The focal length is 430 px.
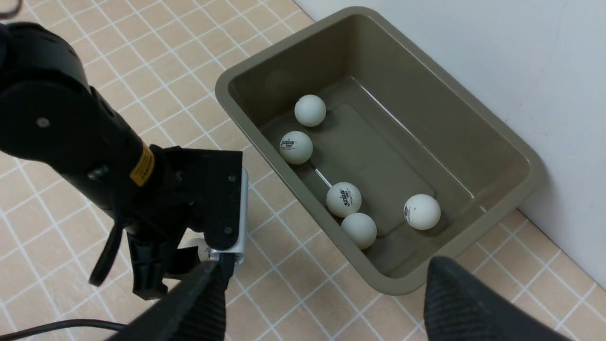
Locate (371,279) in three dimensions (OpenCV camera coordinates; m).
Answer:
(0.052, 0.088, 0.376)

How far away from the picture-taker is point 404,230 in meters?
0.492

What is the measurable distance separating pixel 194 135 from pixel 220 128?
33 millimetres

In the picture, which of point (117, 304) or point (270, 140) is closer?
point (117, 304)

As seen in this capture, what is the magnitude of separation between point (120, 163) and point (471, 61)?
1.185ft

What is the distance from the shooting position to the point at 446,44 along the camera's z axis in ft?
1.550

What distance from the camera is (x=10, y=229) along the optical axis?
0.472m

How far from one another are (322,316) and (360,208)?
0.131 metres

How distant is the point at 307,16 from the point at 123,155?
1.477 feet

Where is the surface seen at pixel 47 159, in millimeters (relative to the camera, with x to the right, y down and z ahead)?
(-146, -10, 238)

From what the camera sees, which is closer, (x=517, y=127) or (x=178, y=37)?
(x=517, y=127)

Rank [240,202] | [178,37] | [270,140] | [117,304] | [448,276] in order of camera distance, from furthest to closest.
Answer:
[178,37] → [270,140] → [117,304] → [240,202] → [448,276]

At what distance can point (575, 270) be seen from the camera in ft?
1.583

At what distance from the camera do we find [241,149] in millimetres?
535

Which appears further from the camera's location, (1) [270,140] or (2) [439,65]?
(1) [270,140]

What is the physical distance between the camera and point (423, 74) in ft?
1.630

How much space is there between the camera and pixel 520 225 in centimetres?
50.5

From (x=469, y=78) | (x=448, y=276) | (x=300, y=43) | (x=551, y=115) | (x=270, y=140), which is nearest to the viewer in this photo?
(x=448, y=276)

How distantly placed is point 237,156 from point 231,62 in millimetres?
295

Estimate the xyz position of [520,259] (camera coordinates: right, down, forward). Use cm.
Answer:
(23.4, 9.1, 48.6)

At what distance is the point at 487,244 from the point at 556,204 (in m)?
0.084

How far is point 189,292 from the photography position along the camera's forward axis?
0.095 meters

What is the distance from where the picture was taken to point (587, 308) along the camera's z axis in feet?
1.521
